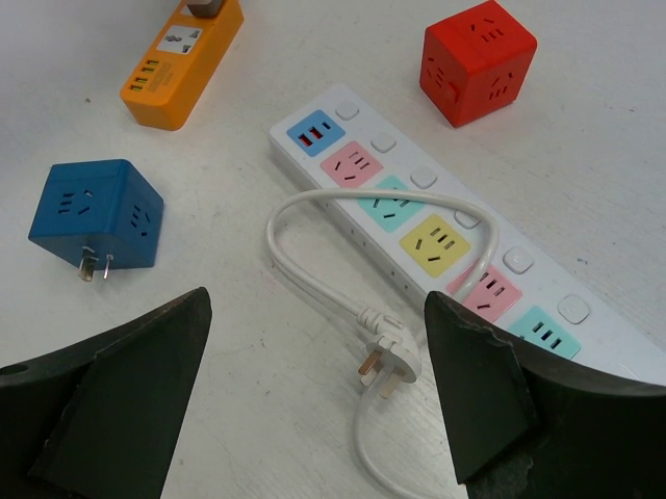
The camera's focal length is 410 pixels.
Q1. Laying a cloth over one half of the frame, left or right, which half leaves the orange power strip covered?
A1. Left

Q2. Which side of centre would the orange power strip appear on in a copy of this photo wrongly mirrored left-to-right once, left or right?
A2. Right

